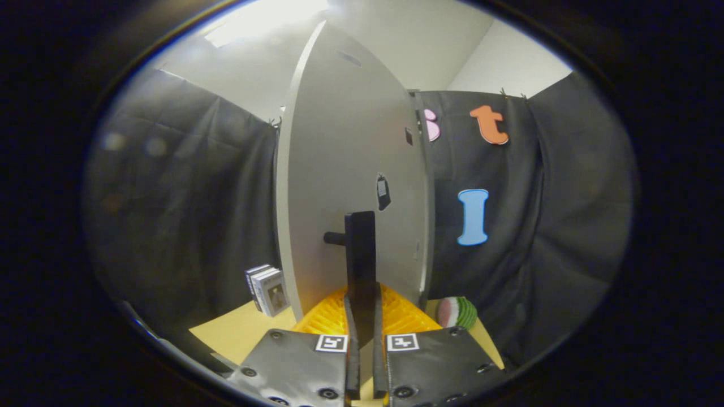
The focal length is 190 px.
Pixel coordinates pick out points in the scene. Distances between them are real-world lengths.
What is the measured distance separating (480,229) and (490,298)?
19.79 inches

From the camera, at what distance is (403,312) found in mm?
98

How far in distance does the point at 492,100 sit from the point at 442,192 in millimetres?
711

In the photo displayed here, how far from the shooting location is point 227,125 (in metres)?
0.68

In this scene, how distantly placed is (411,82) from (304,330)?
8.557ft

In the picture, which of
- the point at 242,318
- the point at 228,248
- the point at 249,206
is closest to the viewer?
the point at 242,318

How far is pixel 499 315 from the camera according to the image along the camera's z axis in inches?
29.59

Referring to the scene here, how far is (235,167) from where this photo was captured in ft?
2.58

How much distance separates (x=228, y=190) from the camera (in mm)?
753

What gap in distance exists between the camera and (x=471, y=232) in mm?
791

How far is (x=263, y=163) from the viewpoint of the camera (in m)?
1.00

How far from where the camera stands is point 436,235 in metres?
0.87

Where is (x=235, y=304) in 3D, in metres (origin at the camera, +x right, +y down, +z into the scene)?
(-0.696, 0.569, 0.662)

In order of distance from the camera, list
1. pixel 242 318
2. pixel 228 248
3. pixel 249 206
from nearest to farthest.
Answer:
pixel 242 318 → pixel 228 248 → pixel 249 206

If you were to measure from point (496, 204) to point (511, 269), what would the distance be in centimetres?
43.9

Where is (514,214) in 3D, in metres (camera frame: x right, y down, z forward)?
(0.717, 0.020, 0.696)

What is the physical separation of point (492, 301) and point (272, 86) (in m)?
3.15

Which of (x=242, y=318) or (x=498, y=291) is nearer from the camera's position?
(x=242, y=318)

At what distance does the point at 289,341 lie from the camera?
0.06 m

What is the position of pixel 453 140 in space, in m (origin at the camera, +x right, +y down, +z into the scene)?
(0.428, -0.402, 0.790)

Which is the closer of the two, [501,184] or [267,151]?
[501,184]

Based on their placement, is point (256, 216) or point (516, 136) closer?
point (516, 136)

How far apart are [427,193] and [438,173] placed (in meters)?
0.50
